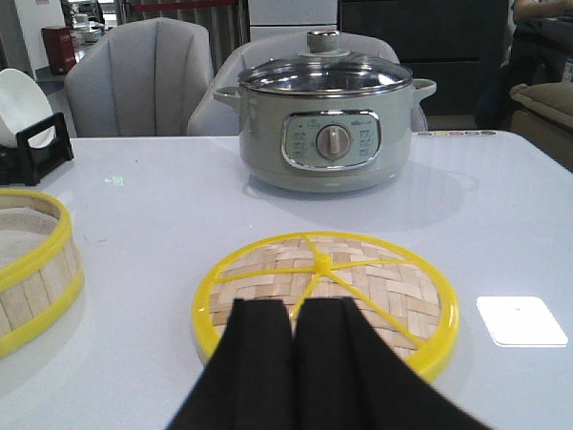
Input: Locate any basket and estimate the distance from the camera (mm).
Output: x=27, y=270, 376 mm
Input: 4000 mm: is point x=525, y=82 farther than that from the camera?
Output: no
Input: How far is point x=100, y=81 from where the picture was taken, in mm? Leave out the unit.
Output: 1476
